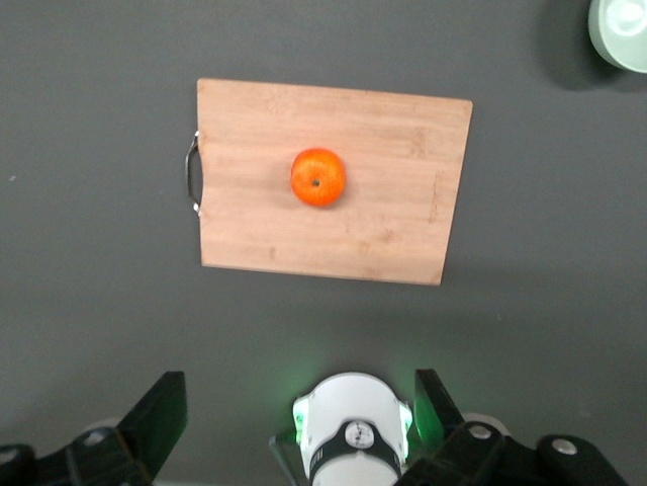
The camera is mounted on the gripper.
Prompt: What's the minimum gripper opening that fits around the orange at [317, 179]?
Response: About 0.061 metres.

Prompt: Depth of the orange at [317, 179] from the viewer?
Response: Depth: 0.442 metres.

